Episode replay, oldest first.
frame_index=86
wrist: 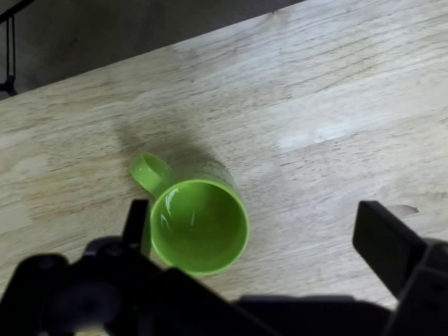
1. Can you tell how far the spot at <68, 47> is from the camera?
102.7 cm
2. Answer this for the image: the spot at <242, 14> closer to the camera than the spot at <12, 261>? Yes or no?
no
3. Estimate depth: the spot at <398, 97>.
40.2 cm
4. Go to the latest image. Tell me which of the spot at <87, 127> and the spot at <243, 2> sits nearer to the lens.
the spot at <87, 127>
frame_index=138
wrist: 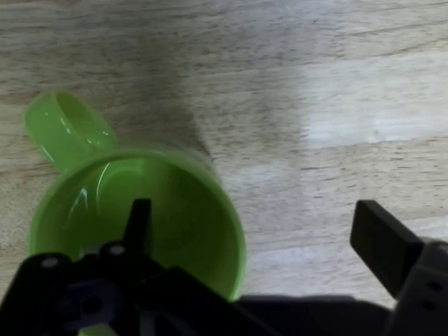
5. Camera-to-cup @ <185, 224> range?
22.6 cm
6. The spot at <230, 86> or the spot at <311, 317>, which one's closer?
the spot at <311, 317>
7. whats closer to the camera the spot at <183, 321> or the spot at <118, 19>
the spot at <183, 321>
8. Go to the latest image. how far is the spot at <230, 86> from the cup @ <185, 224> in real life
8.6 cm
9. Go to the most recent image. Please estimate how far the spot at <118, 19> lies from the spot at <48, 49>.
4.5 cm
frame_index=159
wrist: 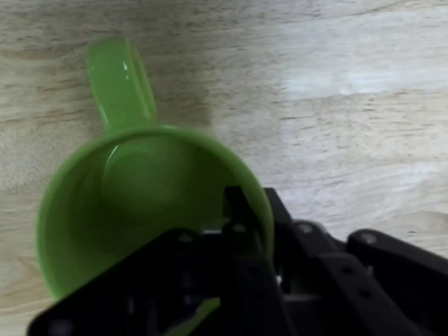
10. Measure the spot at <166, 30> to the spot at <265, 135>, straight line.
9.9 cm
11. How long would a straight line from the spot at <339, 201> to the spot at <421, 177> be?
5.7 cm
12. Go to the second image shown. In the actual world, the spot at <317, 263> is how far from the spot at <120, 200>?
13.4 cm
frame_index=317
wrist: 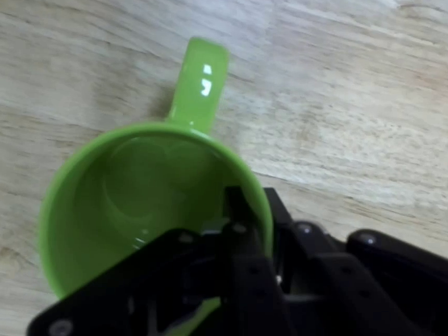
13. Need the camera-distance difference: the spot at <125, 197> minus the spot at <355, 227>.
-4.8 cm
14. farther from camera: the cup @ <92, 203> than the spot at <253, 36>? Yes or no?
no
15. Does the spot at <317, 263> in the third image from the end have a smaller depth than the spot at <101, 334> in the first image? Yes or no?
yes
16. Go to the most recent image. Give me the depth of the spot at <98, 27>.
21.3 cm
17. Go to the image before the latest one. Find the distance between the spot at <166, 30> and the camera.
25.6 cm
